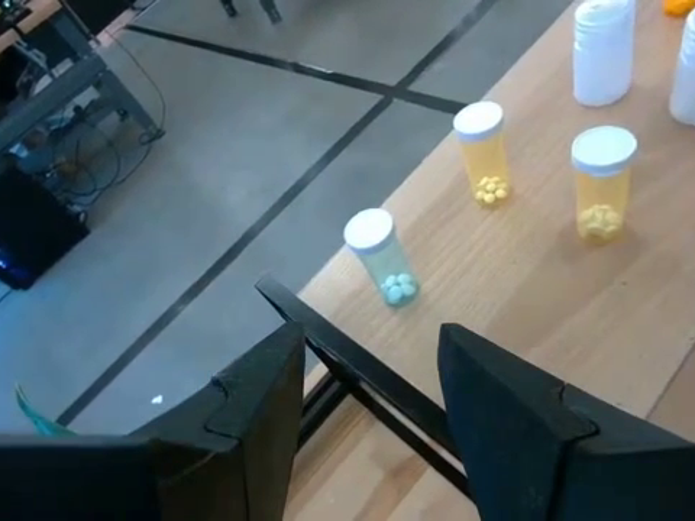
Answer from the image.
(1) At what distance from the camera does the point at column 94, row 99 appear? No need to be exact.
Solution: Relative to the camera, the point at column 94, row 99 sits at a depth of 2.7 m.
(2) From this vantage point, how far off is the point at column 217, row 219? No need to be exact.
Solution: The point at column 217, row 219 is at a depth of 2.1 m.
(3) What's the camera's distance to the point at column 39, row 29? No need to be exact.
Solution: Seen from the camera, the point at column 39, row 29 lies at a depth of 2.4 m.
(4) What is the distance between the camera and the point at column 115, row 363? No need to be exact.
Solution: The distance from the camera to the point at column 115, row 363 is 1.8 m.
